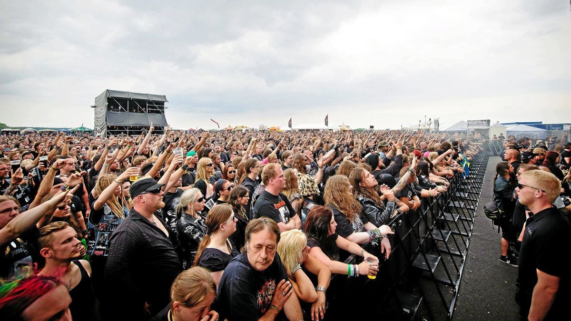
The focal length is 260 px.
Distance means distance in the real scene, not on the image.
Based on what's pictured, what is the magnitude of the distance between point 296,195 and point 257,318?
223 cm

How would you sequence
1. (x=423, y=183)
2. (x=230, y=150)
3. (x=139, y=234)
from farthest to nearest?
(x=230, y=150), (x=423, y=183), (x=139, y=234)

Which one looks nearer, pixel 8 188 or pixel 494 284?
pixel 8 188

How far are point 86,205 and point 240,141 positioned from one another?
7.46 meters

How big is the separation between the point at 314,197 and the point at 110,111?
2895cm

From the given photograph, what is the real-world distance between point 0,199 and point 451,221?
8.35 metres

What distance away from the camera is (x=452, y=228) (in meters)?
6.66

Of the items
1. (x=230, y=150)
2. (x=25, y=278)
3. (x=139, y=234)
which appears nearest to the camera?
(x=25, y=278)

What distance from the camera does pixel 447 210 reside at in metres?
7.41

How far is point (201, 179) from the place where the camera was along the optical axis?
15.2 feet

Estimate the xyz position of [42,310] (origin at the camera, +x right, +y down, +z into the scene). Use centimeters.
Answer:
(-97, 60, 103)

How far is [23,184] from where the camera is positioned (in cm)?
422

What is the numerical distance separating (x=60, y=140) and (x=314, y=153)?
12362mm

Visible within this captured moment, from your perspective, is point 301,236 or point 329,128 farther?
point 329,128

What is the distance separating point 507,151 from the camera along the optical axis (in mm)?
6207

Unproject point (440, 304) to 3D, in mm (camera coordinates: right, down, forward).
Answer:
(2329, 2161, 3881)

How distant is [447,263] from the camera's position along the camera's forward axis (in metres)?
4.96

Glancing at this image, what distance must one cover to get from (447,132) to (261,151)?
129ft

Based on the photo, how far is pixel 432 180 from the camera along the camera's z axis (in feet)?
21.0

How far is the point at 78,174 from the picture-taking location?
2.98 m

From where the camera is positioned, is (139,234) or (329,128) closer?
(139,234)

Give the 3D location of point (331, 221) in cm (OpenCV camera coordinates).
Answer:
(49, 64, 271)

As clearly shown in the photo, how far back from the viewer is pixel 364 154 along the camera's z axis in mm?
10445
